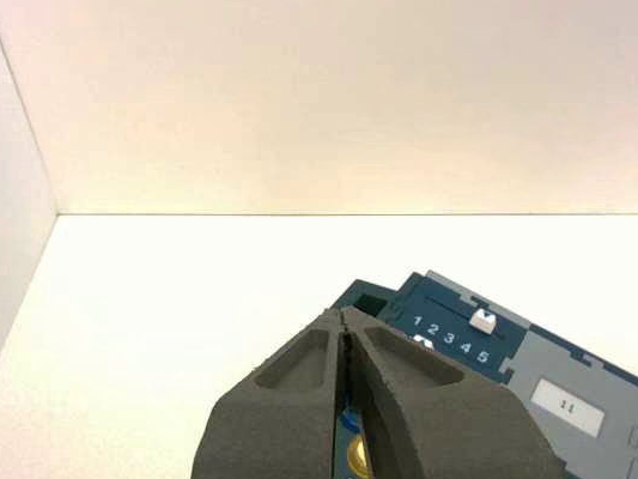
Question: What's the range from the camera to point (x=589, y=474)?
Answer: Its depth is about 344 mm.

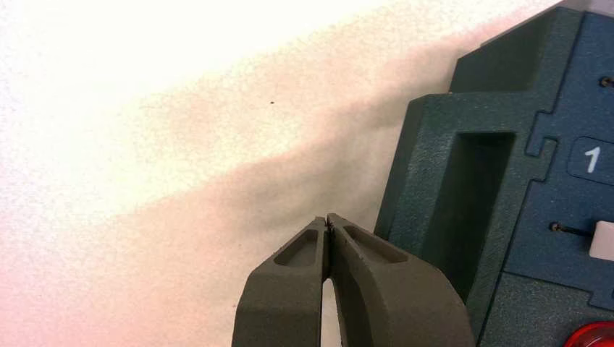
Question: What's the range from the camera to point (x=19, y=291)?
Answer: Its depth is about 209 mm.

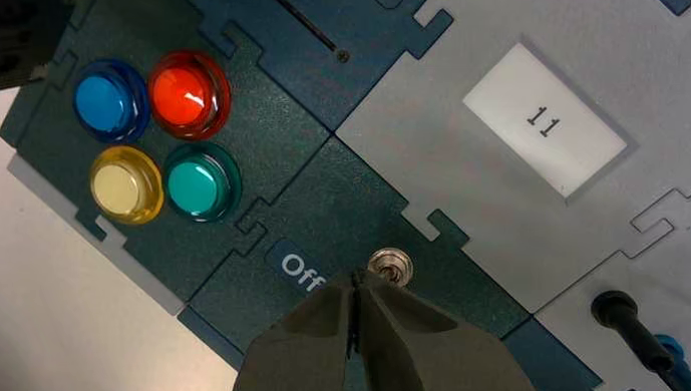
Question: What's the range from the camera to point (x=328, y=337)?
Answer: Its depth is about 86 mm.

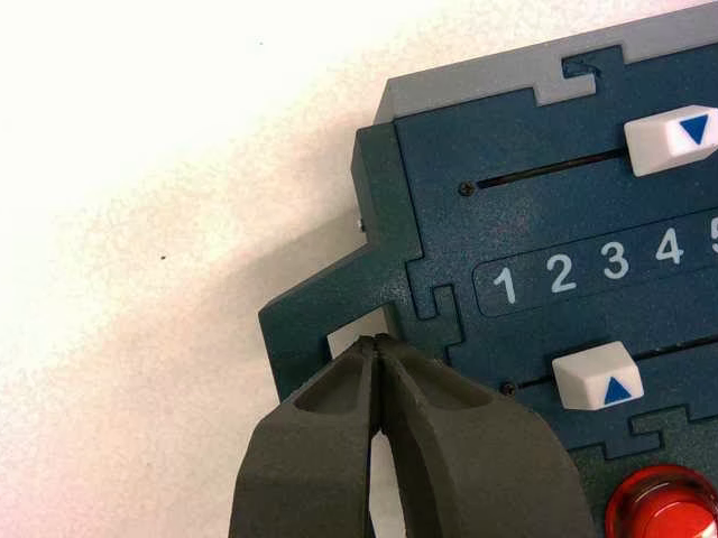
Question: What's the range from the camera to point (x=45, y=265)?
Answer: Its depth is about 195 mm.

